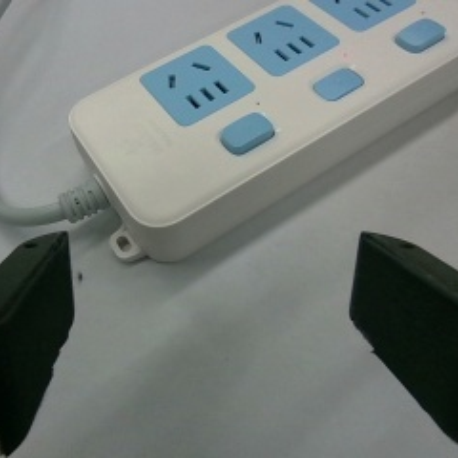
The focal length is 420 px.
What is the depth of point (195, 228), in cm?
14.3
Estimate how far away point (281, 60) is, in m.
0.164
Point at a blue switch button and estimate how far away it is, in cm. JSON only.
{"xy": [250, 130], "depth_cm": 14.5}
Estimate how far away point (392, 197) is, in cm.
16.5
